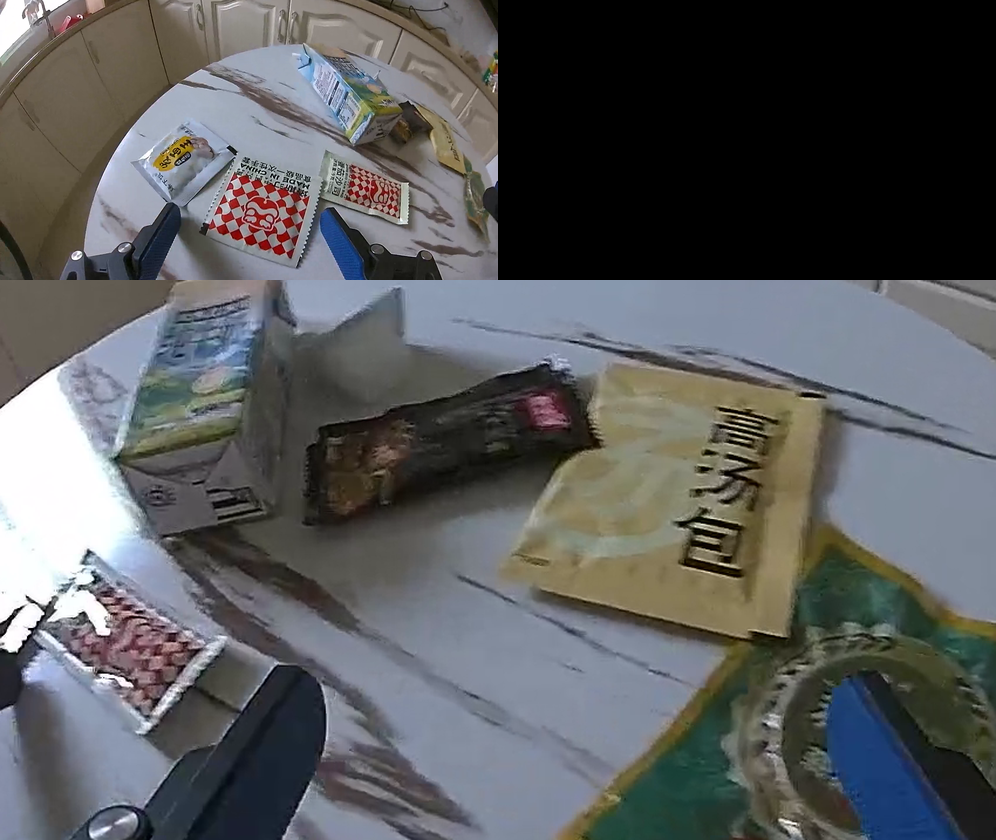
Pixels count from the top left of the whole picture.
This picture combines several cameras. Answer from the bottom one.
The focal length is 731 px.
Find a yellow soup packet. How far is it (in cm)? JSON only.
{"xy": [674, 515], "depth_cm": 20.5}
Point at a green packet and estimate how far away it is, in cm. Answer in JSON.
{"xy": [696, 797], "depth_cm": 14.8}
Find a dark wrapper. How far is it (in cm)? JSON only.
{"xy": [439, 444], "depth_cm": 23.1}
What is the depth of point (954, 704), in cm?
15.6
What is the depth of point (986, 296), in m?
0.59
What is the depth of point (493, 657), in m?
0.18
